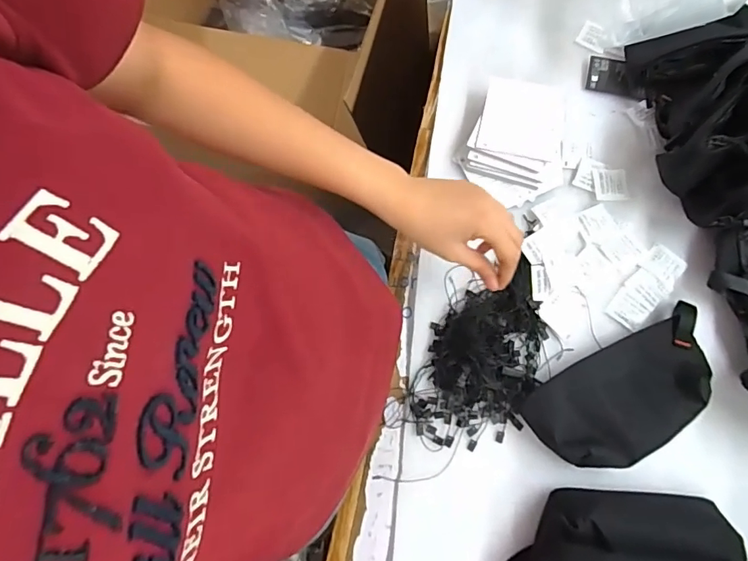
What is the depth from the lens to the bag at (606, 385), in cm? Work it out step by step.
Edge pixels: (522, 418), (696, 313)
Actual size across the line of sight: about 20.2 cm
Apparent size = sqrt((696 - 522)^2 + (418 - 313)^2) = 203 px
Focal length: about 480 px
Distance = focal length * actual size / apparent size = 480 * 20.2 / 203 = 47.8 cm
